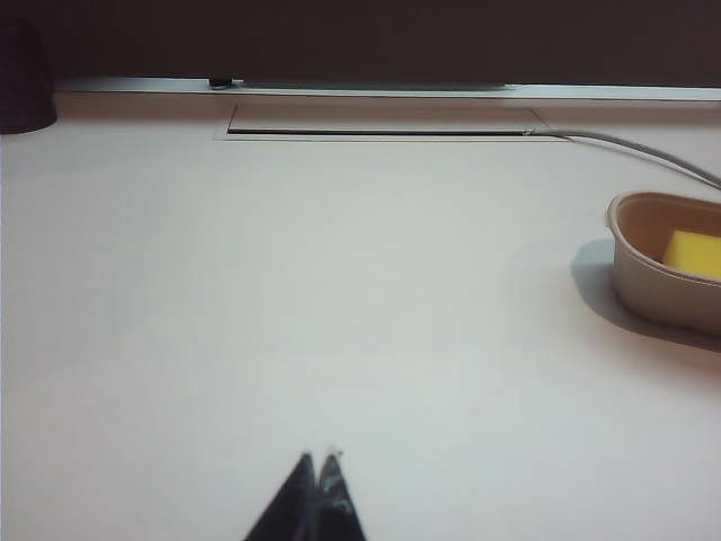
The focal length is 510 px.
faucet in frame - no
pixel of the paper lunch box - (666, 287)
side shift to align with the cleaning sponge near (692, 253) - right 21.3 cm
